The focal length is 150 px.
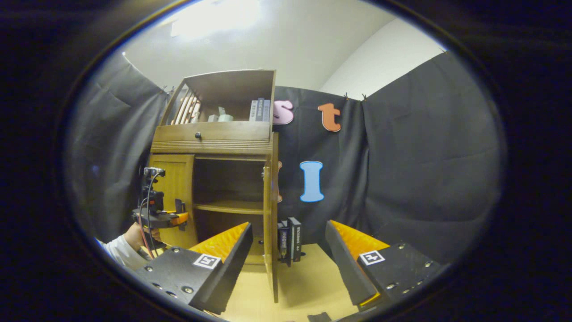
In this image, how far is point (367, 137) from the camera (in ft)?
3.309

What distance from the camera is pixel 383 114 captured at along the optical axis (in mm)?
864

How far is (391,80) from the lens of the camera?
77.8cm

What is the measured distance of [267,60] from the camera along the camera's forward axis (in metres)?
1.667

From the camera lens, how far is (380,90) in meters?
0.884

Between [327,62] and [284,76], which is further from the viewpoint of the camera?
[284,76]

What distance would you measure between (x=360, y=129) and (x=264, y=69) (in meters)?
0.864

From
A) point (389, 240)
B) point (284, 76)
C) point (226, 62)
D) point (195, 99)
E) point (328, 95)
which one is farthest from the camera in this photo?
point (284, 76)

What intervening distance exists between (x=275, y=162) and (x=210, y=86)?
0.906 metres

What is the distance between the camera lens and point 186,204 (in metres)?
0.443

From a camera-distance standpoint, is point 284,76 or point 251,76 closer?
point 251,76

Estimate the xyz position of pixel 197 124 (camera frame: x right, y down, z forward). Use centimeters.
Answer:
(-37.5, -19.2, 49.7)

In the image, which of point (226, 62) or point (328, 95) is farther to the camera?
point (226, 62)

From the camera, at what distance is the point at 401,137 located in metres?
0.698

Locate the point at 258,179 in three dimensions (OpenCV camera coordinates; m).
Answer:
(-0.169, 0.099, 0.834)

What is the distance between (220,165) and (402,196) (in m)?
1.127

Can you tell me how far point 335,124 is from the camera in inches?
40.49

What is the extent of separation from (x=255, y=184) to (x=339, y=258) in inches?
30.43

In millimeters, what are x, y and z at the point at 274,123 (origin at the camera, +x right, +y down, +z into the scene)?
(-89, -324, 954)

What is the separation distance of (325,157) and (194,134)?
0.824m

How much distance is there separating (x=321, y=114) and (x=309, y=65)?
1541 mm

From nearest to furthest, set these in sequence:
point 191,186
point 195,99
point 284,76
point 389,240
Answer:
1. point 191,186
2. point 389,240
3. point 195,99
4. point 284,76

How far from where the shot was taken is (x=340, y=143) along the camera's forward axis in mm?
1006
